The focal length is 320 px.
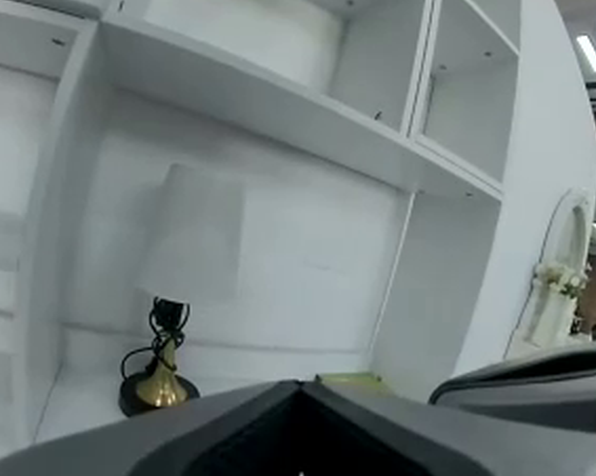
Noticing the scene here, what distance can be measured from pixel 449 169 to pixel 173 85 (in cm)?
43.8

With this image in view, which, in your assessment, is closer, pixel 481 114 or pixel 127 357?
pixel 127 357

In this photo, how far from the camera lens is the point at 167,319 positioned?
0.441m

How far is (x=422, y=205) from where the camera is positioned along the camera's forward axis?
0.730m

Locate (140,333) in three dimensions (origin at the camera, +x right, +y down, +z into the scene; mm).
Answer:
(-291, 179, 542)

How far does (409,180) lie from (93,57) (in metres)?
0.579

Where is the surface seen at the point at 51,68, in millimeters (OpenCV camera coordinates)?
(-353, -241, 352)

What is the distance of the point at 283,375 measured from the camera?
2.205ft

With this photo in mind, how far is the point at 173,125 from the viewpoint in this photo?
512mm

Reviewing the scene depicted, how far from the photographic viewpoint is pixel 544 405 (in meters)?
0.093

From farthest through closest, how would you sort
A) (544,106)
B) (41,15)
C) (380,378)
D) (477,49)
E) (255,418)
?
(544,106), (380,378), (477,49), (41,15), (255,418)

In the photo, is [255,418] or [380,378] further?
[380,378]

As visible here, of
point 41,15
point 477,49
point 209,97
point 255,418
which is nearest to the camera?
point 255,418

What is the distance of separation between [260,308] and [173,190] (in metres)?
0.335

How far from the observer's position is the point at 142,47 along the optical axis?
291mm

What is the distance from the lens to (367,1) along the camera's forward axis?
529mm

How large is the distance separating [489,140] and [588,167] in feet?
4.979

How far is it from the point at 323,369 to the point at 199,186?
1.744 ft

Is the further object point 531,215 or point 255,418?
point 531,215

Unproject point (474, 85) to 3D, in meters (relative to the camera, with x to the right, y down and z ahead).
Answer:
(0.405, -0.346, 0.628)

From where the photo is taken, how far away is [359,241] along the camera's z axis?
0.726 meters

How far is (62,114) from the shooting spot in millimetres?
245

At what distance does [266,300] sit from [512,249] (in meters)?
0.950
